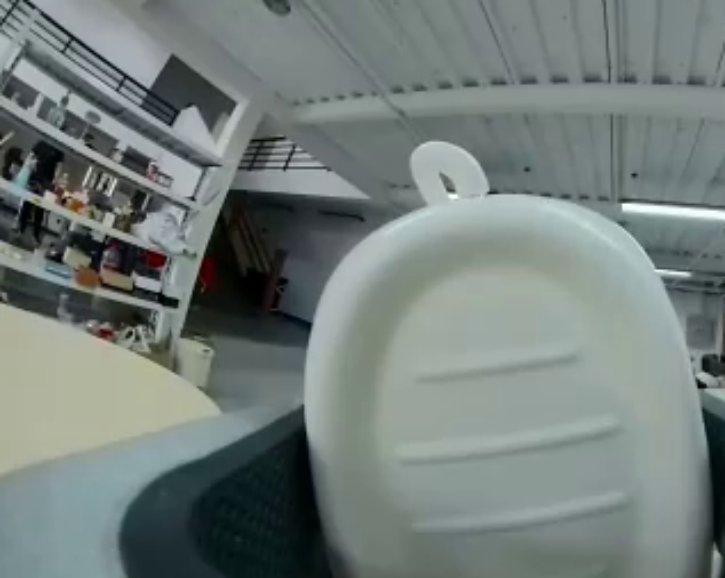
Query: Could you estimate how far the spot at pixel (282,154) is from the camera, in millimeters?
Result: 6495 mm
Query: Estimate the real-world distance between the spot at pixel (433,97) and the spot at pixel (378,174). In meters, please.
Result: 2.359 m
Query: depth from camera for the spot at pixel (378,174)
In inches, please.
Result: 188.0 in
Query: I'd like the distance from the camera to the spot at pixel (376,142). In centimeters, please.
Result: 376.4 cm
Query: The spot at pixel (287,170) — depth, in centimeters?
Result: 629.0 cm
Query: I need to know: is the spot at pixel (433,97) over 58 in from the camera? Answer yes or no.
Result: yes
